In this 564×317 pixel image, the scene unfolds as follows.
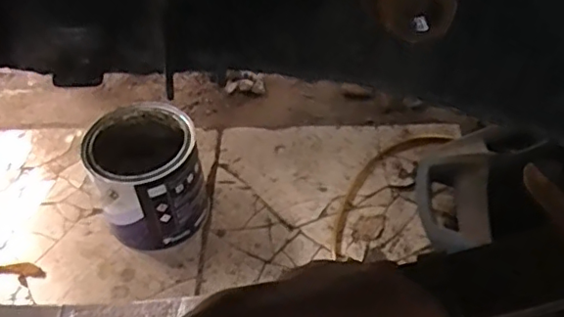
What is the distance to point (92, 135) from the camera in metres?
0.768

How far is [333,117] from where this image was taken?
37.85 inches

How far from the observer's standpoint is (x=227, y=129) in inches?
38.25

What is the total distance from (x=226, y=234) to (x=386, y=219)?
0.764 feet

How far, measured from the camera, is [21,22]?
0.742ft

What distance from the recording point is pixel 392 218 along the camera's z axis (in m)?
0.842

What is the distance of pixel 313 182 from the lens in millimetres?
887

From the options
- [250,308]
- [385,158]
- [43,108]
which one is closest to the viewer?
[250,308]

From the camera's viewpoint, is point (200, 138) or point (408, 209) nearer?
point (408, 209)

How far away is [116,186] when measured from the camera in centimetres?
72.7

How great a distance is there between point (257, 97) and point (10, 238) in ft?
1.483

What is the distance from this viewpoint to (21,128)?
1002mm

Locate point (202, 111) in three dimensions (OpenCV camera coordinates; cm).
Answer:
(-13.6, -8.1, 99.4)

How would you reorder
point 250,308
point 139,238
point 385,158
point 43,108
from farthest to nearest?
point 43,108, point 385,158, point 139,238, point 250,308

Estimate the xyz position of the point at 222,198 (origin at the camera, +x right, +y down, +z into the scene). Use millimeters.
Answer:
(-90, 60, 879)

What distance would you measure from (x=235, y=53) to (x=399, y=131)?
0.708 m

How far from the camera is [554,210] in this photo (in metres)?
0.443

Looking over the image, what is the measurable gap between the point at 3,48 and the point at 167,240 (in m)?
0.604

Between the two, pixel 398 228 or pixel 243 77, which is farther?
pixel 243 77

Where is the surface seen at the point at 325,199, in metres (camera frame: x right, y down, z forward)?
(0.065, 0.061, 0.868)

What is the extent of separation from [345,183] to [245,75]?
0.283m

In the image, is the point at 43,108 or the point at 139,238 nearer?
the point at 139,238

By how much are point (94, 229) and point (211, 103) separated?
299mm
